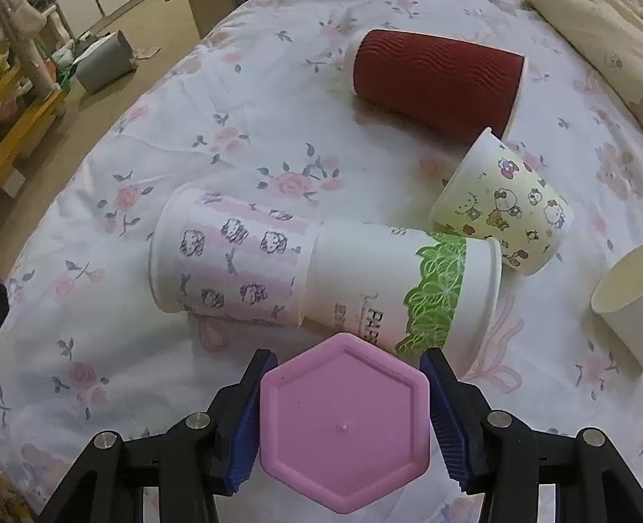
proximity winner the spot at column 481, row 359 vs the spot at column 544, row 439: spot at column 544, row 439
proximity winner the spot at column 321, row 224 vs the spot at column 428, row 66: spot at column 321, row 224
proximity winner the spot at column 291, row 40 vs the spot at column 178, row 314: spot at column 178, row 314
